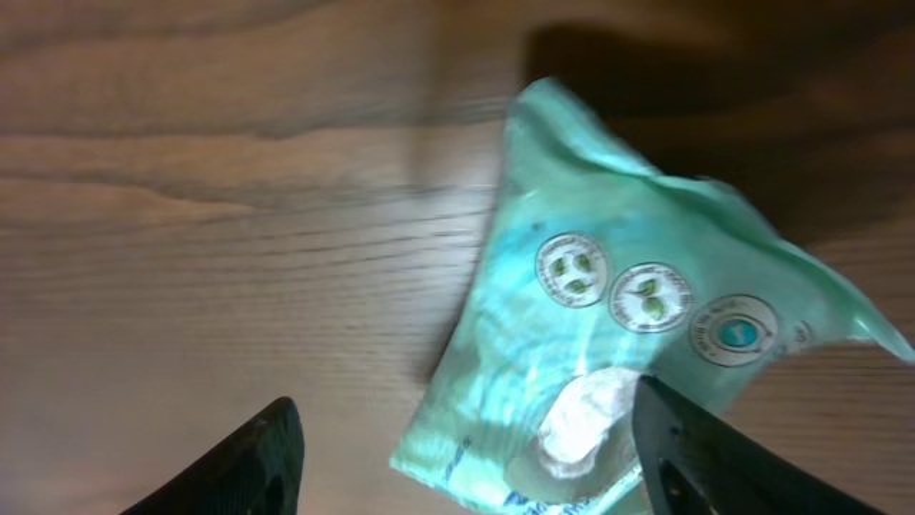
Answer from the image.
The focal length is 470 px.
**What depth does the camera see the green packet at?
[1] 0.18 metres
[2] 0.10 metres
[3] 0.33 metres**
2

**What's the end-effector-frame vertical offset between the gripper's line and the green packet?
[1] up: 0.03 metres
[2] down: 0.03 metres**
1

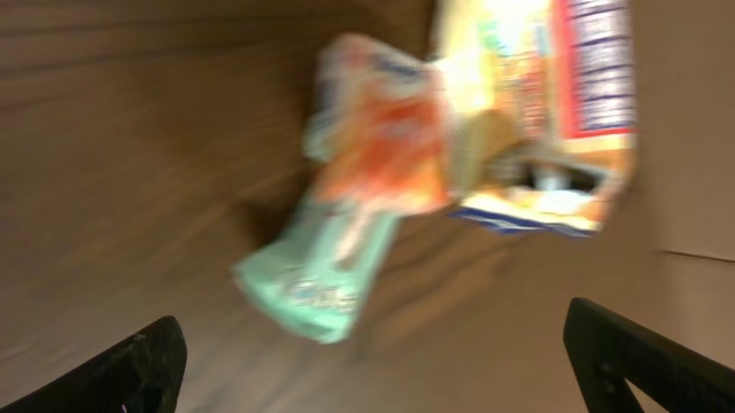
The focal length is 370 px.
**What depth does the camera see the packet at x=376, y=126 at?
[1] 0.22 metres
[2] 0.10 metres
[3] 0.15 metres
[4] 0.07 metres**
3

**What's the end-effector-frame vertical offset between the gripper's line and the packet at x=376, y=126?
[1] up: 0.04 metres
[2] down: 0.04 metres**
1

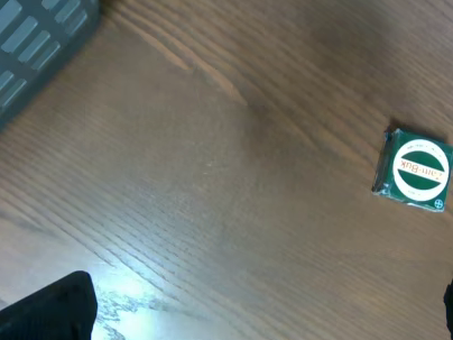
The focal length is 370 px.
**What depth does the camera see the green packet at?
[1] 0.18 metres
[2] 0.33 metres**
2

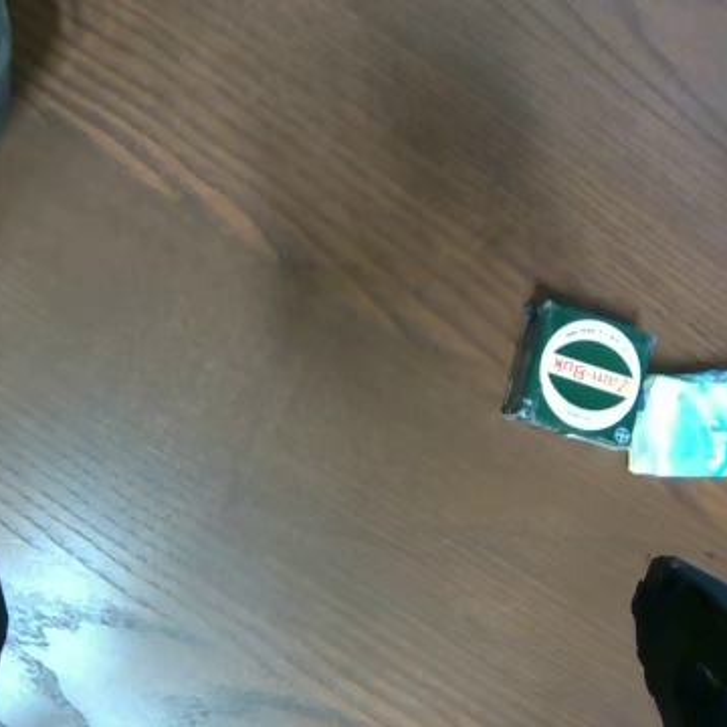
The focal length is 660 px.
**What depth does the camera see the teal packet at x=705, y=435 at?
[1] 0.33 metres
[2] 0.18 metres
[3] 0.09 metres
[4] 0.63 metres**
1

